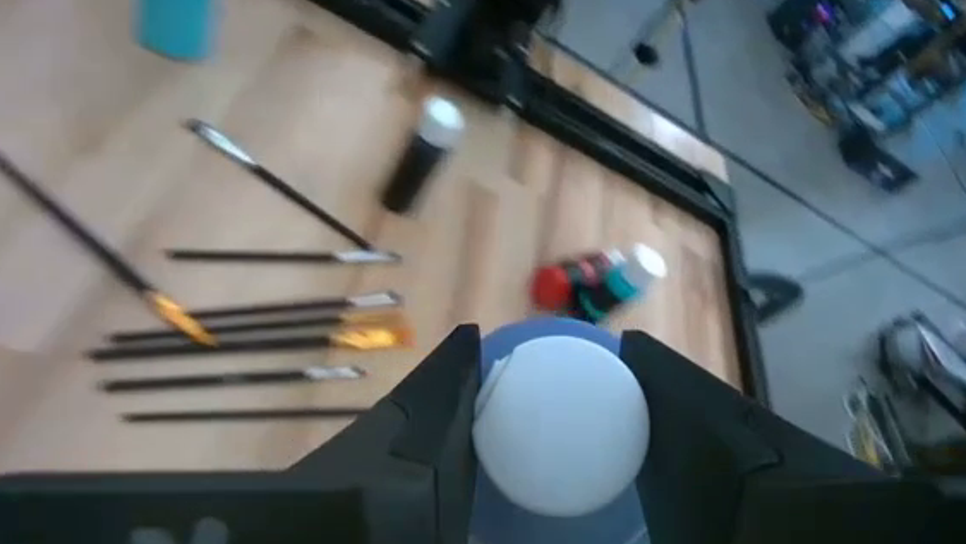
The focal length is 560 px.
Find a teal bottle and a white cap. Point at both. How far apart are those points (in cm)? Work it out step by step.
Teal bottle: pixel (191, 23), depth ≈ 39.9 cm
White cap: pixel (441, 119), depth ≈ 38.5 cm
Offset across the image ≈ 19.9 cm
Depth offset = 39.9 - 38.5 = 1.4 cm
Distance = sqrt(offset across the image^2 + depth offset^2) = sqrt(19.9^2 + 1.4^2) = 19.9 cm
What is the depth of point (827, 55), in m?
4.248
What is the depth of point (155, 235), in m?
0.341
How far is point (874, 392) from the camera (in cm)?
235.6
